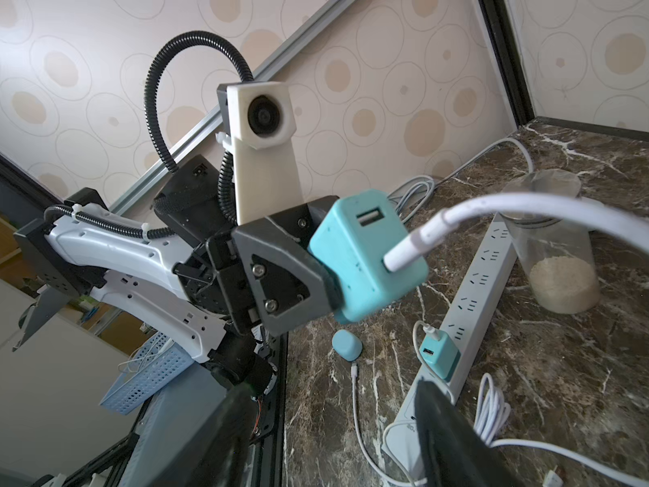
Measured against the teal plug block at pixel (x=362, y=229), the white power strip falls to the right in the image.
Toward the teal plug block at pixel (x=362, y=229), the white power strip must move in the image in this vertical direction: up.
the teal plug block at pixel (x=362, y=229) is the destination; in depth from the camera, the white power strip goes closer
